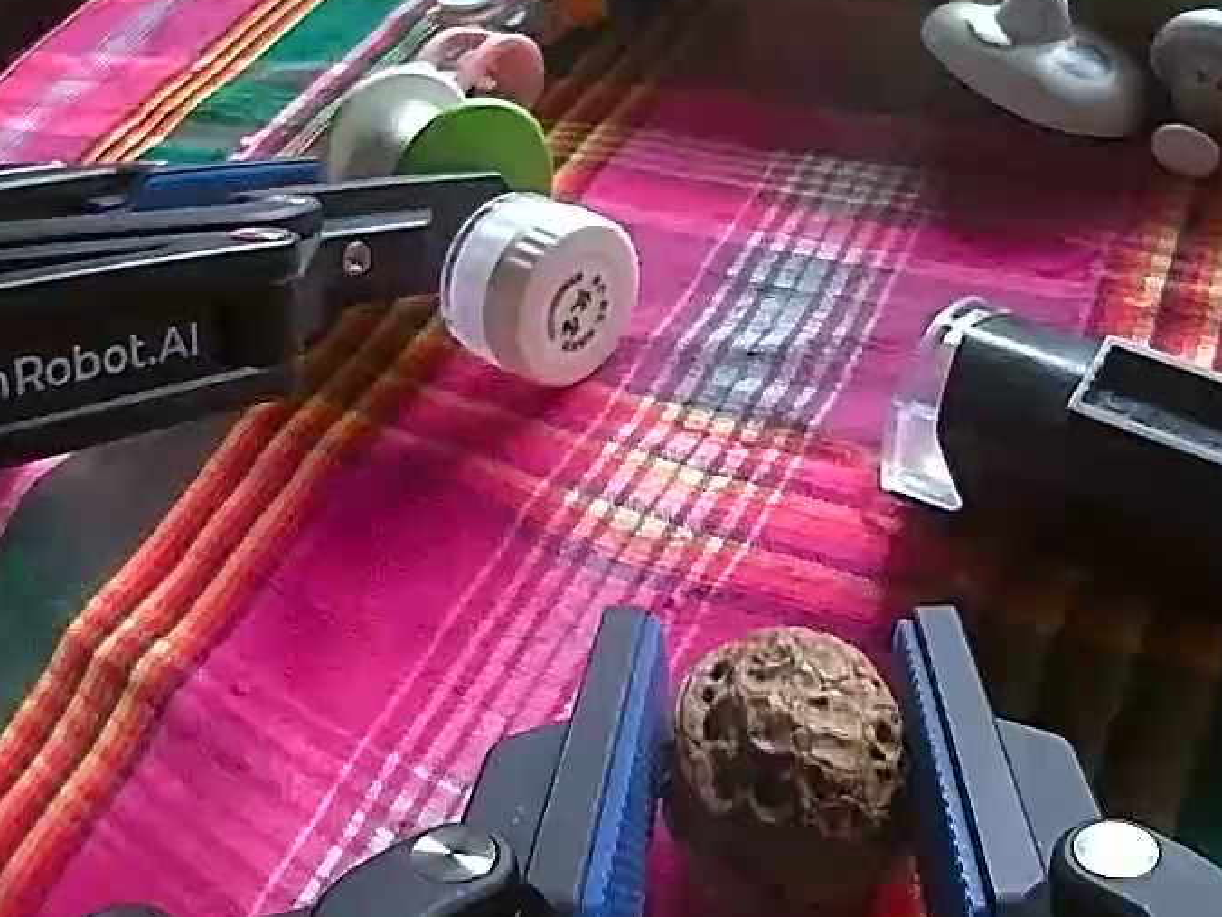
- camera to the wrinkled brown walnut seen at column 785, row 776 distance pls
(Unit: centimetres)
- 9.8 cm
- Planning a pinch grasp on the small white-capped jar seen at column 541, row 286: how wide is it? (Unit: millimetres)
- 30 mm
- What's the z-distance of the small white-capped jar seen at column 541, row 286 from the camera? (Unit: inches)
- 6.3 in
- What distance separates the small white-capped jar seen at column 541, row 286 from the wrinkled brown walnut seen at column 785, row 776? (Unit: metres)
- 0.085 m
